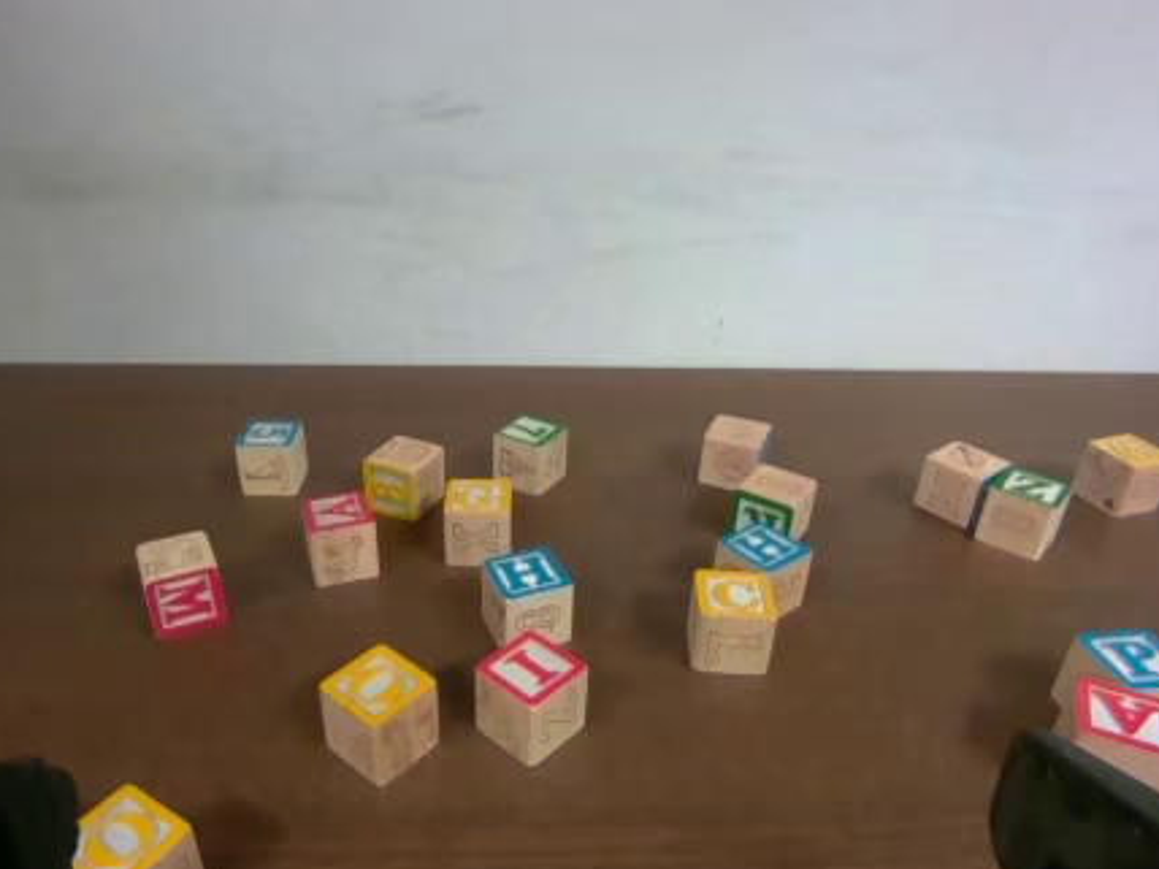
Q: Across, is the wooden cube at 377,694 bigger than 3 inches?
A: no
